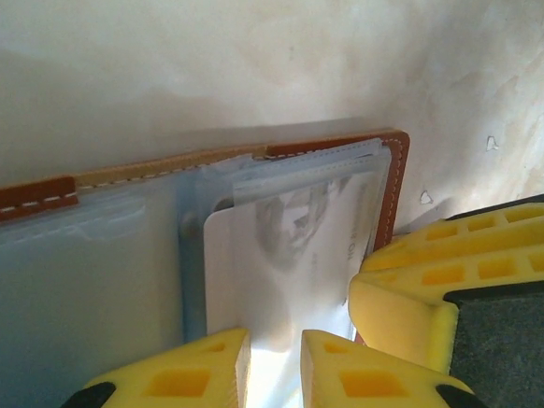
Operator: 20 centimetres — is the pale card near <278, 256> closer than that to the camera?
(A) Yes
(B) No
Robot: A
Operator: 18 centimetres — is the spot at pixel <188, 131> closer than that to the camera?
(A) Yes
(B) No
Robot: A
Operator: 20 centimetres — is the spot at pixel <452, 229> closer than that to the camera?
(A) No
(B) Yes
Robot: B
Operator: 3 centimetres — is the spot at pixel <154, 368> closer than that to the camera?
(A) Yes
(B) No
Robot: B
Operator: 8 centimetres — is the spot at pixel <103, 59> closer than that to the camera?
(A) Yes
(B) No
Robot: A
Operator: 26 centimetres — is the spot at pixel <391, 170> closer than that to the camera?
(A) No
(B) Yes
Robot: B
